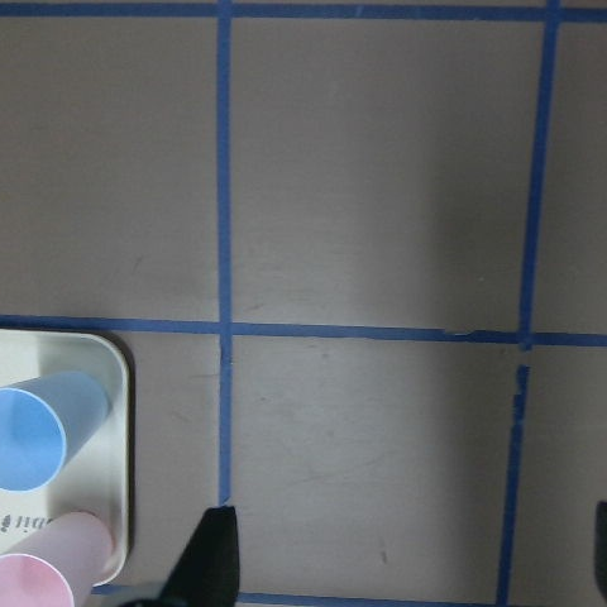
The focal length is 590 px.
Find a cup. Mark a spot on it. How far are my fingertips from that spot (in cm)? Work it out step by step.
Where the fingertips would meet: pixel (413, 516), depth: about 16.0 cm
Cup: pixel (23, 430), depth: about 46.1 cm
Forward = object depth - fingertip depth = 46.1 - 16.0 = 30.1 cm
Right of the fingertips: about -28.4 cm
Down from the fingertips: about 4.1 cm
Distance = sqrt(forward^2 + right^2 + down^2) = sqrt(30.1^2 + (-28.4)^2 + 4.1^2) = 41.6 cm
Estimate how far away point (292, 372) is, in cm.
48.8
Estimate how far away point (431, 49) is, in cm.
44.7
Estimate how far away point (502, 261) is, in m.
0.467
